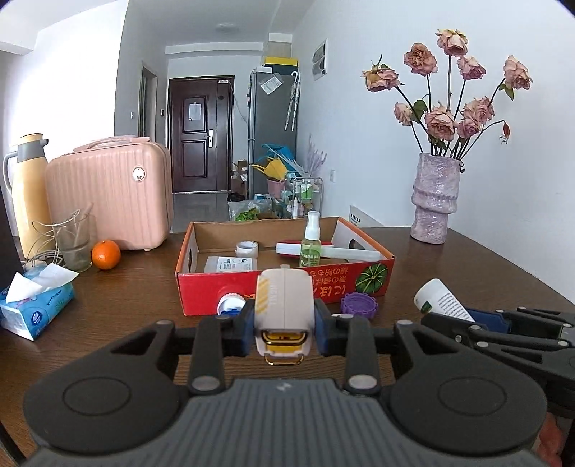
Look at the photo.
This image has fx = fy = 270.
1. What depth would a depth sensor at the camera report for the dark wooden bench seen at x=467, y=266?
1.8 ft
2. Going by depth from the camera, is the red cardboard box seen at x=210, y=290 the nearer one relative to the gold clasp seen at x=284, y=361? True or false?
False
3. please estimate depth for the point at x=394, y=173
4.0 ft
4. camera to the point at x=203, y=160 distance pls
15.1 ft
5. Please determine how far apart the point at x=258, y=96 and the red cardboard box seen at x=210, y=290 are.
9.9 ft
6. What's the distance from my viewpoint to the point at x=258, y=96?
9.2 ft
